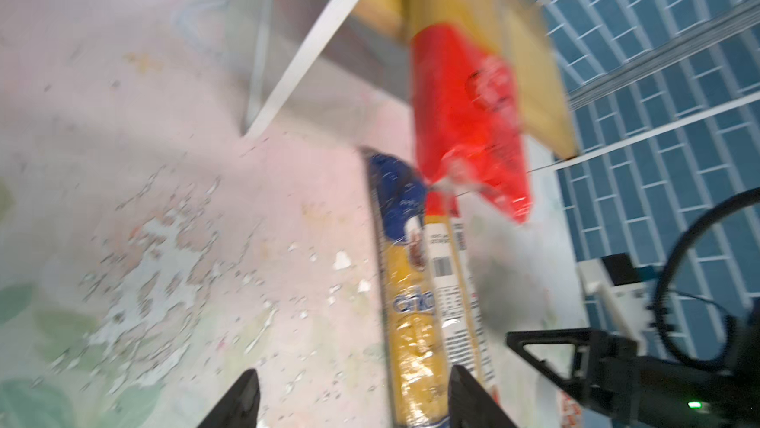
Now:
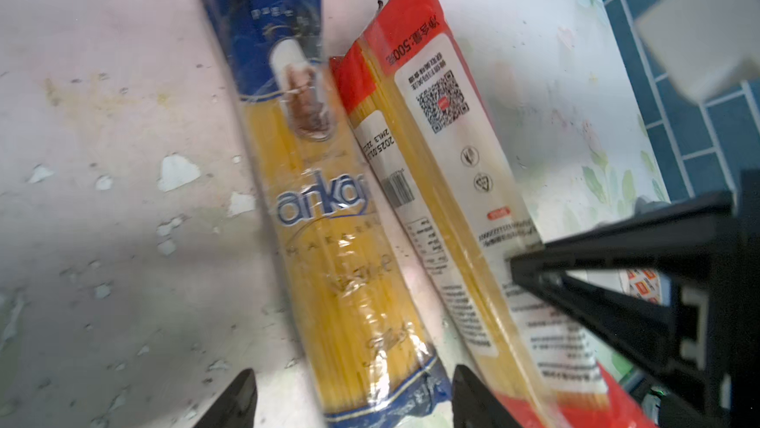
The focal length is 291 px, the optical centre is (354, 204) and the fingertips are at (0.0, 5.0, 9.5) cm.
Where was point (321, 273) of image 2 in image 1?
[412, 343]
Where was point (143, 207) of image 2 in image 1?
[325, 275]
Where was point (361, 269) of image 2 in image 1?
[431, 346]
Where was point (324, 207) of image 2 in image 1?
[418, 307]
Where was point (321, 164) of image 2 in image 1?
[419, 283]
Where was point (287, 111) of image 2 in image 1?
[409, 253]
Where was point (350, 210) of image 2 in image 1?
[429, 312]
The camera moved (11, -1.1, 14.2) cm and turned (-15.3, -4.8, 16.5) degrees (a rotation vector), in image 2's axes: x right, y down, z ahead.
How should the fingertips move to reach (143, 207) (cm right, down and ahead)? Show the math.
In image 1: (325, 275)
Lens distortion: small
Corrected for the turn = (325, 275) rotated by (15.3, 4.8, -16.5) degrees = (359, 198)
Parallax in x = 359 - 143 = 216 px
Pixels from centre = 359 - 354 = 5 px
Depth = (focal length · move right - pixels from centre · move ahead) / parallax = (291 · 11 - 5 · 14.2) / 216 = (3201 - 71) / 216 = 3130 / 216 = 14.5 cm
Right of the camera = (x - centre x) · depth / focal length = (143 - 354) · 14.5 / 291 = -10.5 cm
Down from the camera = (y - centre y) · depth / focal length = (207 - 204) · 14.5 / 291 = 0.1 cm
From the fingertips = (right, down, depth) - fingertips = (-10.5, 0.1, 14.5) - (0.0, 5.0, 9.5) = (-10.5, -4.9, 5.0) cm
Between the fingers? no
